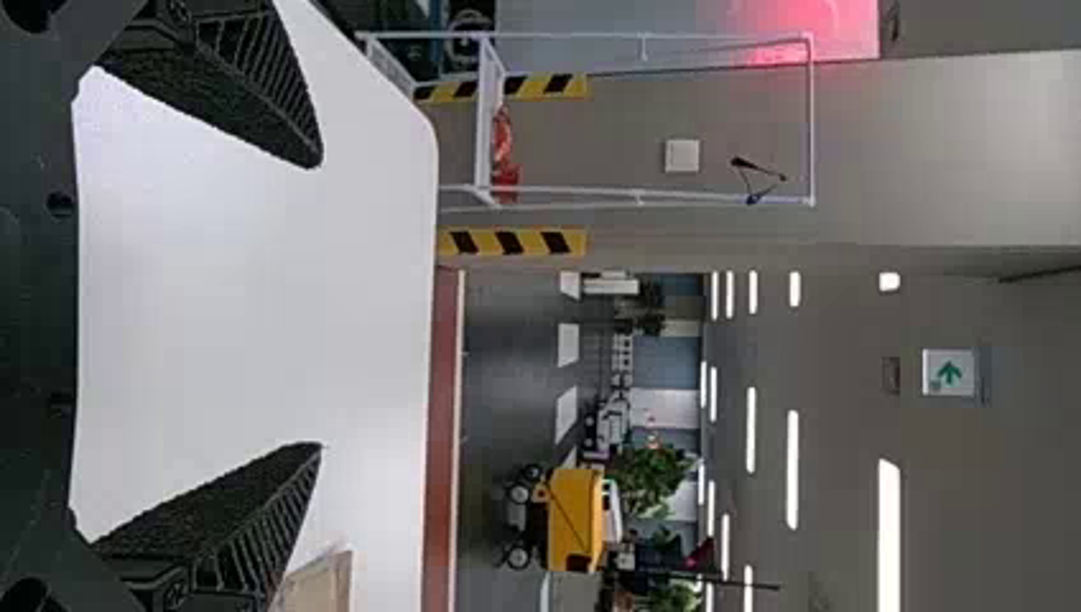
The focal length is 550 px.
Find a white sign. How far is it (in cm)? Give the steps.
Pixel: (952, 376)
Edge pixels: (924, 373), (977, 373)
Apparent span = 977 - 924 = 53 px
Physical span ~ 24.5 cm
Depth = focal length * physical span / apparent span = 550 * 24.5 / 53 = 254.2 cm
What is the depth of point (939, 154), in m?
1.921
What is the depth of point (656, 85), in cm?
213.9
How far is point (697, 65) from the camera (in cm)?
212.0
